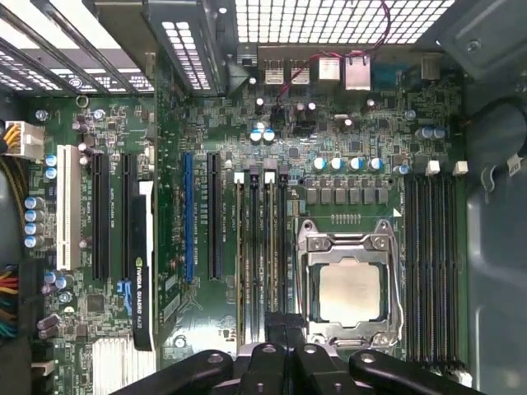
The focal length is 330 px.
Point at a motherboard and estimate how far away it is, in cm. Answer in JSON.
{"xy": [311, 203], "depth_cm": 23.7}
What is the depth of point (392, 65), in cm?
22.9
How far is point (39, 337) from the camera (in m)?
0.224
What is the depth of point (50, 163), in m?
0.226
